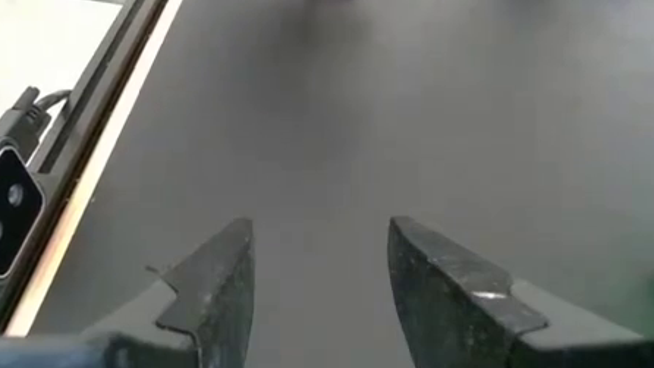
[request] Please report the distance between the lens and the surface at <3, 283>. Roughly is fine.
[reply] approximately 18 centimetres
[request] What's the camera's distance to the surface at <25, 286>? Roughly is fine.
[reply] approximately 20 centimetres
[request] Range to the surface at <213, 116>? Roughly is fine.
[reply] approximately 27 centimetres
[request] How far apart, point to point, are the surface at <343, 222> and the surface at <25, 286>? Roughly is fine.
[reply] approximately 15 centimetres
